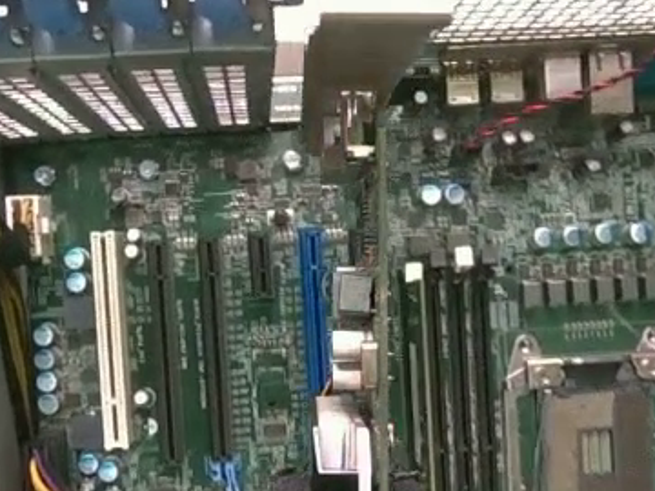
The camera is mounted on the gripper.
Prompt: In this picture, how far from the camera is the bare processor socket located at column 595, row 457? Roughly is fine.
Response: about 30 cm

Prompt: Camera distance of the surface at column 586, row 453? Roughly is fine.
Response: about 30 cm

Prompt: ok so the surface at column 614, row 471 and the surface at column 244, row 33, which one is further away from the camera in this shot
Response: the surface at column 614, row 471

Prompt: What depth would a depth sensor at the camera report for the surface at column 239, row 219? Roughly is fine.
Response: about 29 cm

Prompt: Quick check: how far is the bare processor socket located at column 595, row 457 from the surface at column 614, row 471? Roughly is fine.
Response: about 1 cm

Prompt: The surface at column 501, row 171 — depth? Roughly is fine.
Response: about 30 cm

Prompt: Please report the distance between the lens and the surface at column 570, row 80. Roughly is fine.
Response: about 28 cm

